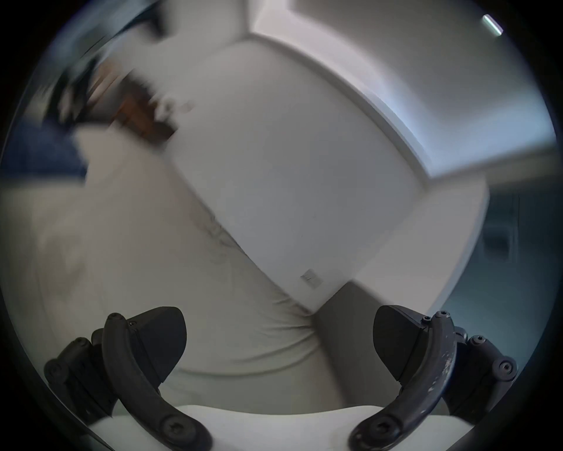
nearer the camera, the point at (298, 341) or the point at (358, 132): the point at (298, 341)
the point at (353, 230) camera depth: 137 cm
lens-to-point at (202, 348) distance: 34 cm
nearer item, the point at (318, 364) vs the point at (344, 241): the point at (318, 364)
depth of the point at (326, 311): 125 cm
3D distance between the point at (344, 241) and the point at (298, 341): 92 cm
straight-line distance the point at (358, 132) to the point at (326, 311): 170 cm
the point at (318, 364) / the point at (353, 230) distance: 109 cm
